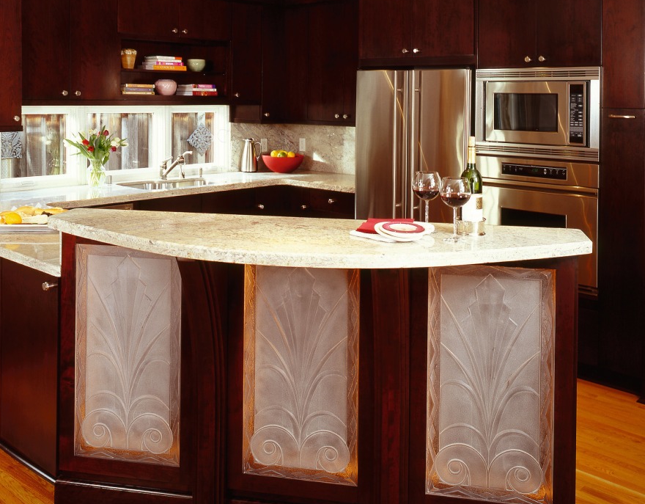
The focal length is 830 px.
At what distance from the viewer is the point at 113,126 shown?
5816mm

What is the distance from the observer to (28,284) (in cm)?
322

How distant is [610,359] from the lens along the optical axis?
4.45 meters

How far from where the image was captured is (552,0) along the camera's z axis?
4436mm

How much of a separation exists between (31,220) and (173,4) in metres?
2.32

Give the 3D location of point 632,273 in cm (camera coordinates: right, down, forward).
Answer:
(161, 11, 430)

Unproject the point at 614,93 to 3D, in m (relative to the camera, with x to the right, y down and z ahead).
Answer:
(1.50, -0.81, 4.25)

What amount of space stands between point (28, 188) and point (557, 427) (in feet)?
12.8

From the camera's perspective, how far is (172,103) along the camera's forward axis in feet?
18.8

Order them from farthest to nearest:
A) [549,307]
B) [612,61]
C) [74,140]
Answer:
[74,140] > [612,61] > [549,307]

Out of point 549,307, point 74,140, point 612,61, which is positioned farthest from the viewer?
point 74,140

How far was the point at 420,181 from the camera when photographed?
269 centimetres

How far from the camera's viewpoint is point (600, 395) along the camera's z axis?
4375 millimetres

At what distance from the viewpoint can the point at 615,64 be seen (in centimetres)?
423

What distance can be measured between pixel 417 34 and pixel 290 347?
291 cm

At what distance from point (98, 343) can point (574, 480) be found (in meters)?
1.69

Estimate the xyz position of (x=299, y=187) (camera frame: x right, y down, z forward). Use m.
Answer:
(-0.17, -0.46, 5.92)

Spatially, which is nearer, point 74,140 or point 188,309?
point 188,309

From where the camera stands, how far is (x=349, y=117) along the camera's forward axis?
5850mm

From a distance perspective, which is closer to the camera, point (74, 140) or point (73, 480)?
point (73, 480)

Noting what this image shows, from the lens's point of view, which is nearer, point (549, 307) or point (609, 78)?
point (549, 307)

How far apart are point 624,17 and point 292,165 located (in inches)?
109

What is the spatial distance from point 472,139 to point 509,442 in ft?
8.21
